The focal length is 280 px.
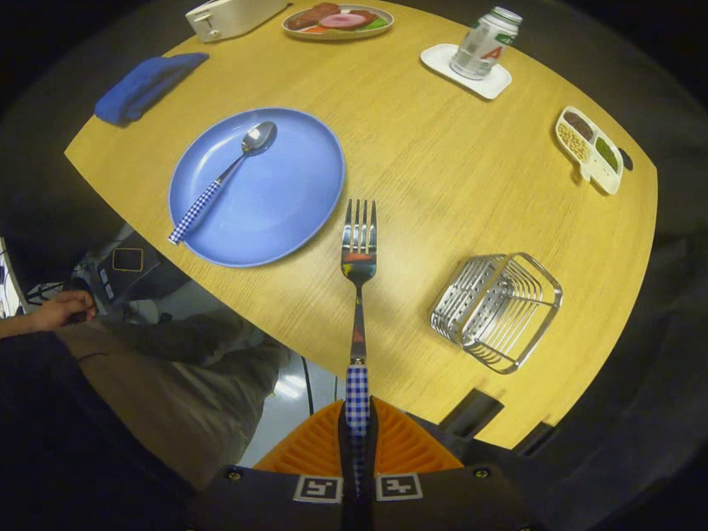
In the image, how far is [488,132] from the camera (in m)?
0.30

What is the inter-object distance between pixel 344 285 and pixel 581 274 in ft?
1.08

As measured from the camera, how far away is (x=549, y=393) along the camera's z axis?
0.29m

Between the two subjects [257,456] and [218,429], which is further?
[257,456]

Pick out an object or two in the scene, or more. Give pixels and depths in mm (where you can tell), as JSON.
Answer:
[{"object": "spoon", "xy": [203, 202], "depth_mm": 263}, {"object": "fork", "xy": [357, 256], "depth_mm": 177}, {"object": "small divided tray", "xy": [590, 148]}, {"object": "blue plate", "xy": [287, 205], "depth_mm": 290}, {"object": "white box", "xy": [235, 8]}, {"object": "wire cutlery holder", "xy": [495, 311]}]

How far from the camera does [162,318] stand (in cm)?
101.6

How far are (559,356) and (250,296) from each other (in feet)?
1.36

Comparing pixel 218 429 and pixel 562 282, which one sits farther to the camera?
pixel 562 282

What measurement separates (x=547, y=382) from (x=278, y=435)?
111.4cm

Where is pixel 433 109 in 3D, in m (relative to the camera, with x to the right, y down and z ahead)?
(0.102, -0.242, 0.304)

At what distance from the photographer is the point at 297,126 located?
28.7 centimetres

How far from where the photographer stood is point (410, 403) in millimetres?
291

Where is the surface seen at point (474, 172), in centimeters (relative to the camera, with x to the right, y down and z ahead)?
(14.5, -13.4, 30.0)

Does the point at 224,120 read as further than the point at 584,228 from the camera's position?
No

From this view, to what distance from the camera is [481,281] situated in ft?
0.87

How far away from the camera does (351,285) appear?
0.29m

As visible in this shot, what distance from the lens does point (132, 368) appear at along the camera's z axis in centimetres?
22.6

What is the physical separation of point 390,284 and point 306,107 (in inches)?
11.15
